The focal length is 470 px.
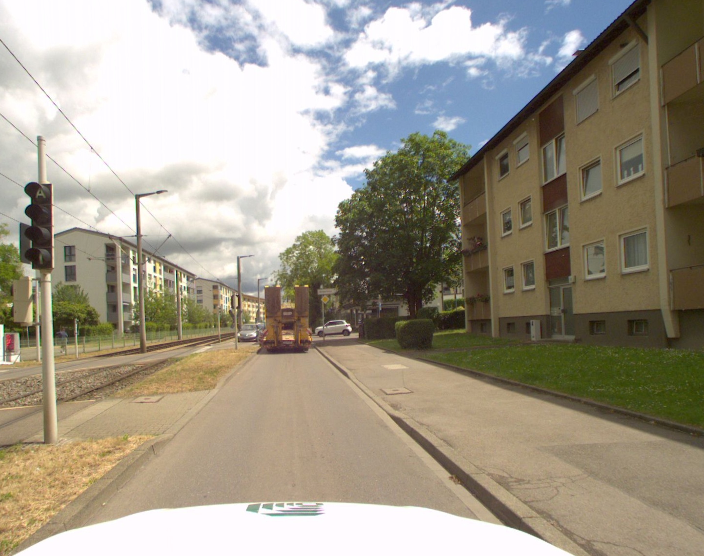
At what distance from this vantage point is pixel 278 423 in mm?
6948

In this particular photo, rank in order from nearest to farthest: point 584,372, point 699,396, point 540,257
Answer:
point 699,396 → point 584,372 → point 540,257

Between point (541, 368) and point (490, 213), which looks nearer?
point (541, 368)

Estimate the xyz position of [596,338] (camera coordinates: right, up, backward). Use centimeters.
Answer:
(821, -217, -1779)

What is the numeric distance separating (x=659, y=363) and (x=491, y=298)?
15.3 metres

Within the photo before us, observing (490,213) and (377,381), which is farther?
(490,213)

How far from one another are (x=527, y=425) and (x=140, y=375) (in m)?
11.9

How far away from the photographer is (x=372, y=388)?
10.5 m

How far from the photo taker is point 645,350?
509 inches

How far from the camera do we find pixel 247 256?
56.3 m

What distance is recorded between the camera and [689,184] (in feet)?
45.5

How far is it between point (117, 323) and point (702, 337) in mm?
66838

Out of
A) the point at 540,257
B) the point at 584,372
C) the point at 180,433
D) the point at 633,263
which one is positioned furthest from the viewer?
the point at 540,257

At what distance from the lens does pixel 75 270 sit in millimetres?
60690

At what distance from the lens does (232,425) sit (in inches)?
267

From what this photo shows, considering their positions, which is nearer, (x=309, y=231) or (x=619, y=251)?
(x=619, y=251)

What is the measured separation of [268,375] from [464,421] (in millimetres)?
7978

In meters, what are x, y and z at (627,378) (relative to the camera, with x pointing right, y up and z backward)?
(4.62, -1.76, -8.88)

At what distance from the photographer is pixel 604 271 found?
690 inches

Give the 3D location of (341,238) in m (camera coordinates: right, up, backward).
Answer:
(-1.06, 2.67, -34.17)

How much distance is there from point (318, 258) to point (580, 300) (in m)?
38.3

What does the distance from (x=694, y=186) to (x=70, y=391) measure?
16527 mm

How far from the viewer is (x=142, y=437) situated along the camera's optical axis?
18.0 feet
